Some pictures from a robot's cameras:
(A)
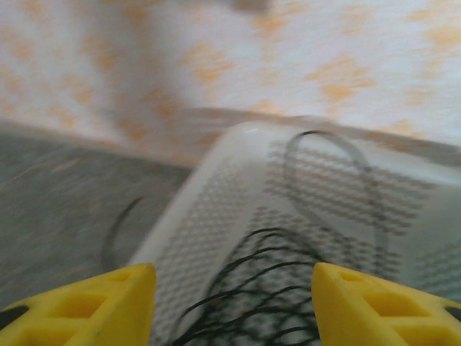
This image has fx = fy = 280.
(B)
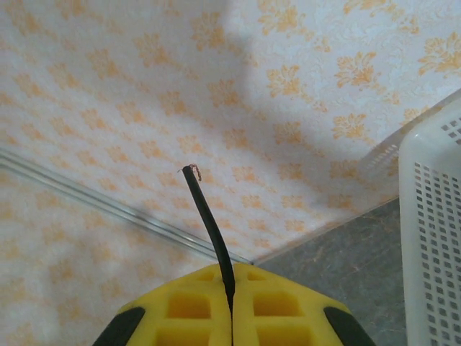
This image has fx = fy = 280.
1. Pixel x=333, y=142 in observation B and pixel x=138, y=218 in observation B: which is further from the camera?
Pixel x=138, y=218 in observation B is further.
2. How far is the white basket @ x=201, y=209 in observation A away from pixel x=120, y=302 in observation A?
Just about 21.3 cm.
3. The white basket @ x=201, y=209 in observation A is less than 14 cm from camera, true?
No
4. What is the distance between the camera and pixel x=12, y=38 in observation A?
37.5 cm from the camera.
